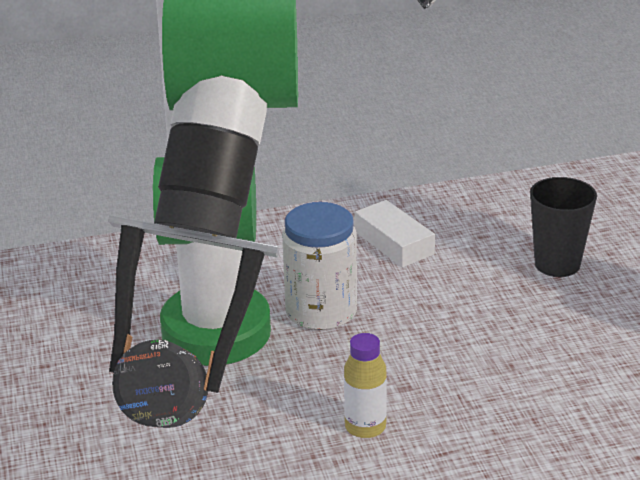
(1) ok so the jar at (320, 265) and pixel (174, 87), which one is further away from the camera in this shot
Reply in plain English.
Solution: For the jar at (320, 265) versus pixel (174, 87), the deeper object is the jar at (320, 265).
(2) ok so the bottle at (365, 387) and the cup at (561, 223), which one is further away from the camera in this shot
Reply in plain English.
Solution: For the bottle at (365, 387) versus the cup at (561, 223), the deeper object is the cup.
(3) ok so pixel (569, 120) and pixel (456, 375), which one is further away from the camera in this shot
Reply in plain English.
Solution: For pixel (569, 120) versus pixel (456, 375), the deeper object is pixel (569, 120).
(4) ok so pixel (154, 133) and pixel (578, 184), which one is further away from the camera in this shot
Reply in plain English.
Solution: For pixel (154, 133) versus pixel (578, 184), the deeper object is pixel (154, 133).
